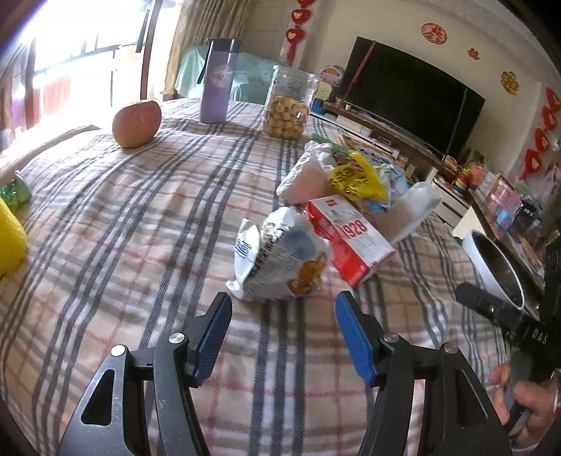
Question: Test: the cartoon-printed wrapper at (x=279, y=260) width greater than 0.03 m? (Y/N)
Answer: Y

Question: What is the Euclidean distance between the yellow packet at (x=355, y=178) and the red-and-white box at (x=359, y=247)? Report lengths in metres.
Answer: 0.075

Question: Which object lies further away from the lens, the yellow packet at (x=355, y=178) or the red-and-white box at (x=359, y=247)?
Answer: yellow packet

